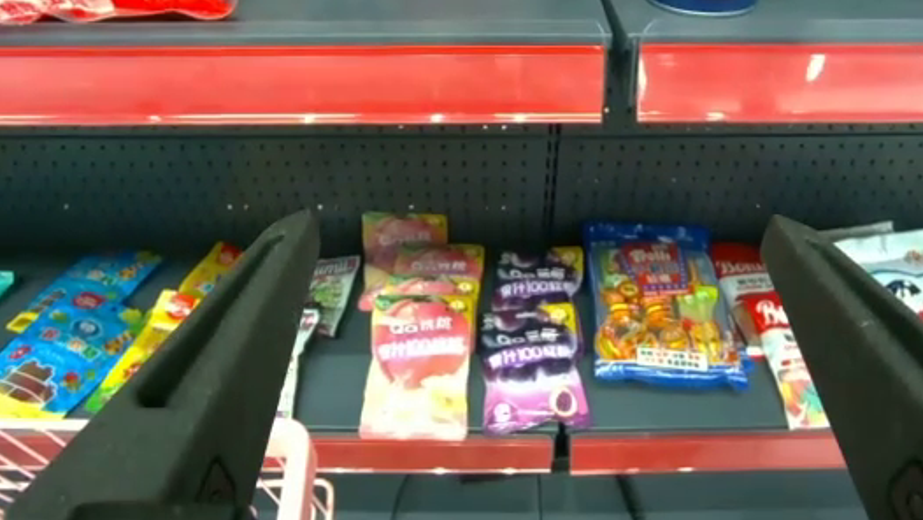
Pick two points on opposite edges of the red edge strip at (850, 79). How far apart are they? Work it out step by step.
Physical span ~ 3.9 cm
Edge pixels: (850, 46), (850, 122)
Apparent span = 122 - 46 = 76 px
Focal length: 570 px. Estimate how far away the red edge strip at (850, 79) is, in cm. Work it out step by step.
Distance from the camera = focal length * physical span / apparent span = 570 * 3.9 / 76 = 29.2 cm
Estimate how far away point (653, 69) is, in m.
0.297
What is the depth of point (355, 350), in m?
0.656
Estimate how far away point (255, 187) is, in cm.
71.1
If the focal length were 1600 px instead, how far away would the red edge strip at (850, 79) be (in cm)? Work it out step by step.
Distance from the camera = focal length * physical span / apparent span = 1600 * 3.9 / 76 = 82.1 cm
